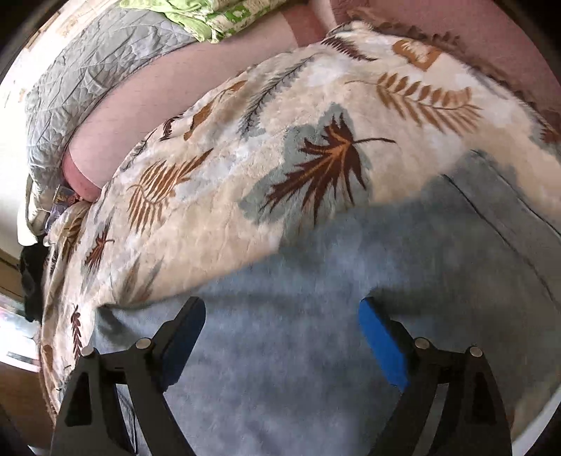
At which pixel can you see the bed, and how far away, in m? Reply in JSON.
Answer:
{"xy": [147, 105], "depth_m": 0.338}

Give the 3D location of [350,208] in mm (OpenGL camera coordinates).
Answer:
(52, 24, -151)

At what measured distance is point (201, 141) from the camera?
25.2 cm

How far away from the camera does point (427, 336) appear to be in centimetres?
8.5

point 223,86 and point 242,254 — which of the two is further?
point 223,86

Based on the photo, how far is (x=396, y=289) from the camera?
0.329 ft

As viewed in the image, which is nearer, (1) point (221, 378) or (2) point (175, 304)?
(1) point (221, 378)

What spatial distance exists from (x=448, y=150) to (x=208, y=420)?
0.293 m

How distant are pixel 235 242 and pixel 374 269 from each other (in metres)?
0.113

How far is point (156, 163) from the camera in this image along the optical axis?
0.294 metres

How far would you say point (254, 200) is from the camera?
0.615 feet

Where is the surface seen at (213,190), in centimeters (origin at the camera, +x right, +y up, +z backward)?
(-6.7, 5.1, -20.9)

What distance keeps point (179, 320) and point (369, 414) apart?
0.111m

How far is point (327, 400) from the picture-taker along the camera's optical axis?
95 mm

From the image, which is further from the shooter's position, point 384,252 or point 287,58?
point 287,58

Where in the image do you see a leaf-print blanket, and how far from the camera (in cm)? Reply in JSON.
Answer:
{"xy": [315, 133], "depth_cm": 19.3}

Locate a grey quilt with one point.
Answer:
(90,69)

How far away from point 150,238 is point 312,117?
0.229 m

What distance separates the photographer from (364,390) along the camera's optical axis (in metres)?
0.091

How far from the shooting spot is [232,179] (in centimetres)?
20.7
